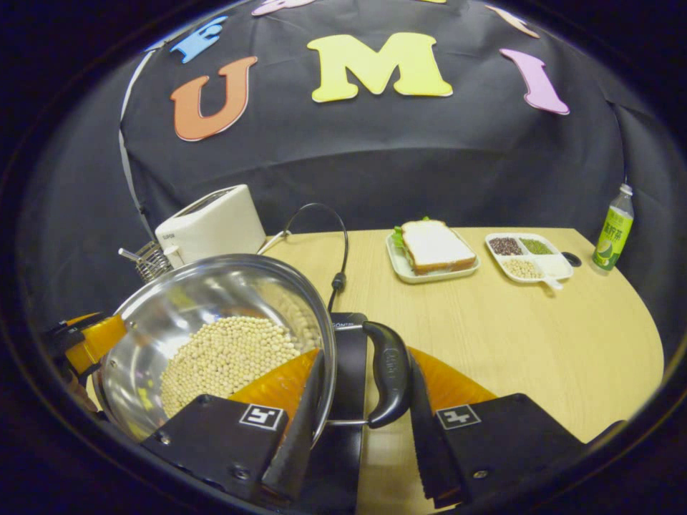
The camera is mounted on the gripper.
If I'm looking through this camera, how far away is the pot seen at (207, 300)?
Answer:
23.7 cm
Where in the image can you see the divided tray?
Answer:
(529, 257)
Estimate depth: the sandwich plate seen at (434, 247).
Answer:
36.2 cm
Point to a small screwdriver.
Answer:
no small screwdriver in this image
